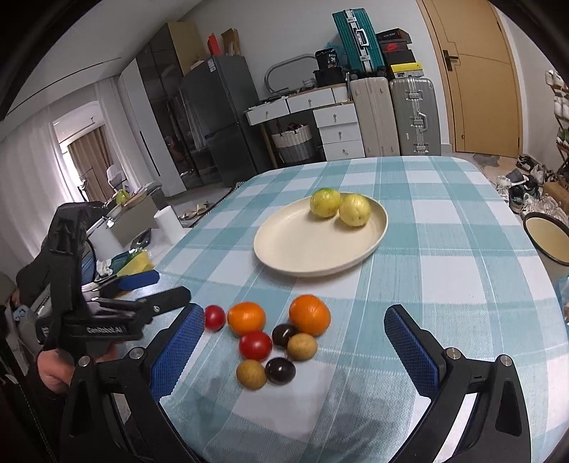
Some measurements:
1. depth of the surface at (344, 199)
about 32.0 cm
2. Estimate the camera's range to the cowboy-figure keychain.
No cowboy-figure keychain in view, so I can't say.
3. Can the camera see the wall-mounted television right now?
no
